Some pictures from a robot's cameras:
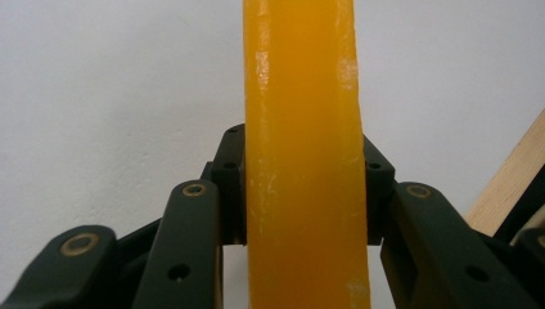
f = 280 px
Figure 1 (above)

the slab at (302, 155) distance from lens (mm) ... 75
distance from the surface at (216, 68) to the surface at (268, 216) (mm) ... 129
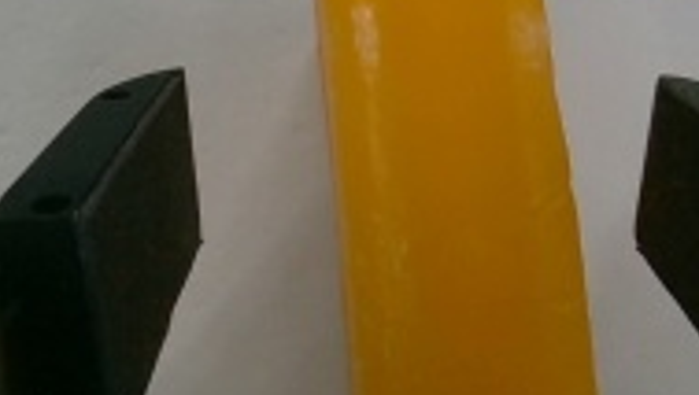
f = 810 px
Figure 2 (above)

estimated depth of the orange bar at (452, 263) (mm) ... 96
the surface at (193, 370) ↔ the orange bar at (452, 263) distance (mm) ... 79
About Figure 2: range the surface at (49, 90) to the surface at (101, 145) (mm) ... 87
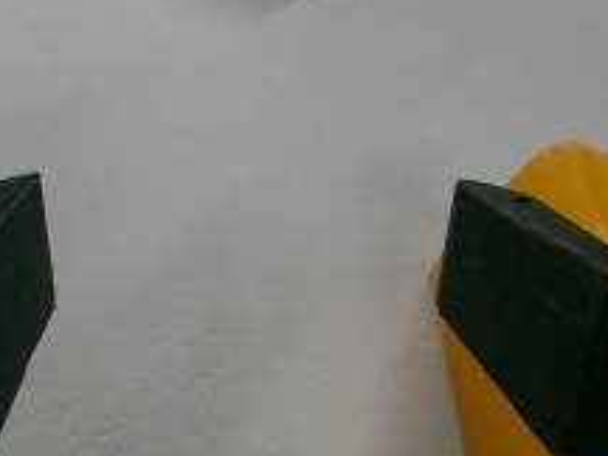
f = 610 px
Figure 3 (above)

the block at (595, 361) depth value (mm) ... 82
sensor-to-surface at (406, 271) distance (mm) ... 201
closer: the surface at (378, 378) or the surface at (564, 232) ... surface at (564, 232)
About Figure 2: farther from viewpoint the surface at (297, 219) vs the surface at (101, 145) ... surface at (297, 219)
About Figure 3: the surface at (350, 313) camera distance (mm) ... 188
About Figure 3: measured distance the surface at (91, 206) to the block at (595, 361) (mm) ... 146
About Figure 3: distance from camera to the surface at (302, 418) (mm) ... 168
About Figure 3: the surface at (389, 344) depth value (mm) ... 187
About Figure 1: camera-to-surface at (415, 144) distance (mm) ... 176
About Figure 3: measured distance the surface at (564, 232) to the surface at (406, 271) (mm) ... 110
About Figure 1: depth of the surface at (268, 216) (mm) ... 73
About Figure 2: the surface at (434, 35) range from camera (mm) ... 99
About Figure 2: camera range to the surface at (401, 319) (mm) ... 96
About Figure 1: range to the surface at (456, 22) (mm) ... 197
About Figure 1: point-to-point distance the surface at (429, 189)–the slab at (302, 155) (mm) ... 37
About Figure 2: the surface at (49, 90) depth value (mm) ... 165
